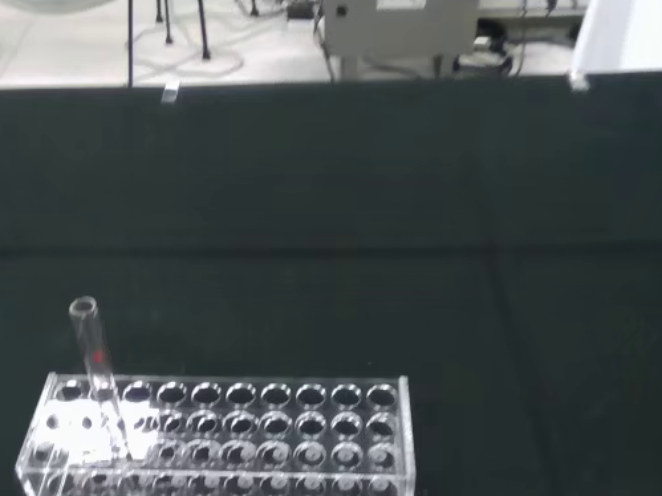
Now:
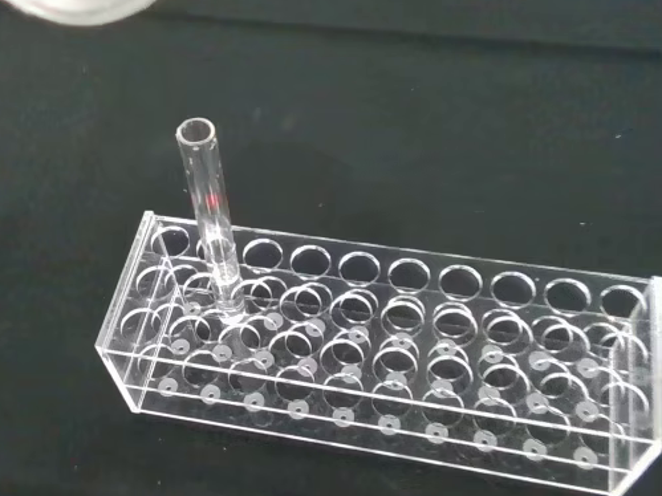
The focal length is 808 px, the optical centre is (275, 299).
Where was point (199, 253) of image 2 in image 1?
[91, 397]
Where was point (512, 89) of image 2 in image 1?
[314, 275]
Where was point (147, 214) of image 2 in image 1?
[51, 374]
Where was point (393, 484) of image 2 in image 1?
out of view
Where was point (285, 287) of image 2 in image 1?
[155, 415]
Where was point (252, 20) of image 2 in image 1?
[122, 245]
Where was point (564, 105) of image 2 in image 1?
[350, 282]
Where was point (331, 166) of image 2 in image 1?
[188, 338]
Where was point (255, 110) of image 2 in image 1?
[128, 306]
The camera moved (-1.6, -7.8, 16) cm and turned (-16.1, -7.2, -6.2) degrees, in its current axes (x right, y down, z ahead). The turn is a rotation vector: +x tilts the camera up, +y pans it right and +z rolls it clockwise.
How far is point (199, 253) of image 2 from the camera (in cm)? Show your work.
Same point in image 1: (91, 397)
Lens distortion: small
Corrected for the turn = (91, 397) rotated by (16.1, 7.2, 6.2) degrees = (198, 154)
Parallax in y = 154 - 253 = -99 px
Pixels from centre = 154 - 299 = -145 px
Depth = (focal length * move down - pixels from centre * move ahead) / parallax = (808 * (-7.8) - (-145) * 16) / (-99) = (-6302.4 - (-2320)) / (-99) = -3982.4 / (-99) = 40.2 cm
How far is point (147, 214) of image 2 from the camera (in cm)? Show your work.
Same point in image 1: (51, 374)
Lens distortion: small
Corrected for the turn = (51, 374) rotated by (16.1, 7.2, 6.2) degrees = (160, 127)
Parallax in y = 127 - 214 = -87 px
Pixels from centre = 127 - 299 = -172 px
Depth = (focal length * move down - pixels from centre * move ahead) / parallax = (808 * (-7.8) - (-172) * 16) / (-87) = (-6302.4 - (-2752)) / (-87) = -3550.4 / (-87) = 40.8 cm
